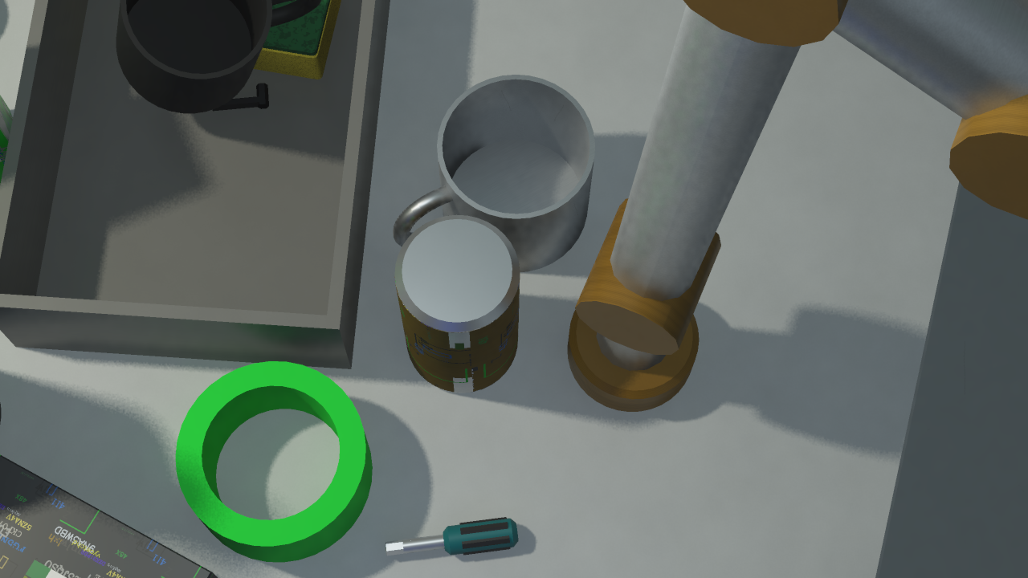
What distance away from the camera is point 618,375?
0.931 metres

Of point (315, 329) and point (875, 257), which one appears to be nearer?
point (315, 329)

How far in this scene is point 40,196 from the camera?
3.199 feet

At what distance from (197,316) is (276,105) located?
0.181 meters

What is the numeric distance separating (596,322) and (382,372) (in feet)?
0.562

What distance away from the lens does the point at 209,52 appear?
38.68 inches

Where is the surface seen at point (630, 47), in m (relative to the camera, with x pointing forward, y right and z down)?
(1.041, 0.074, -0.154)

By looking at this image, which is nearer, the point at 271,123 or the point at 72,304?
the point at 72,304

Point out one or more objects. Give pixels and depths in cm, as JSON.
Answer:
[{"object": "hex key", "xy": [249, 101], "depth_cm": 101.6}]

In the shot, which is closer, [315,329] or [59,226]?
[315,329]

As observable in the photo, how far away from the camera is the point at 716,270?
0.990m

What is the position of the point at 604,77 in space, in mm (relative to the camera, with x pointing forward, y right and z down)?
(1034, 57, -134)

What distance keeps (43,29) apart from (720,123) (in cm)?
50.1

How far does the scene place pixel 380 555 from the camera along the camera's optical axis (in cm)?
93.1

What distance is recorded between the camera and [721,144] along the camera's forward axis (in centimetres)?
63.5

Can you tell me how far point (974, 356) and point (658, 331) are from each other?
98.9cm

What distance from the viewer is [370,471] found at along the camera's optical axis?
93.6 cm

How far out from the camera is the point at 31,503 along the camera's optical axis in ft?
2.878
